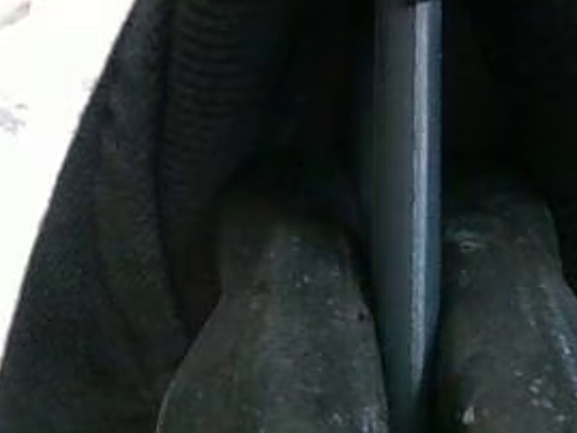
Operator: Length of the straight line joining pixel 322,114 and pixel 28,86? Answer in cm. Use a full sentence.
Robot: From pixel 322,114 to pixel 28,86 it is 99.6 centimetres.
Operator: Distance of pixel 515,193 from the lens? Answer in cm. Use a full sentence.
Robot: Pixel 515,193 sits 8.3 centimetres from the camera.
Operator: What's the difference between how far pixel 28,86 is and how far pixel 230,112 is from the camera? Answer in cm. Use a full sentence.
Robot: Depth-wise, pixel 28,86 exceeds pixel 230,112 by 93.5 centimetres.
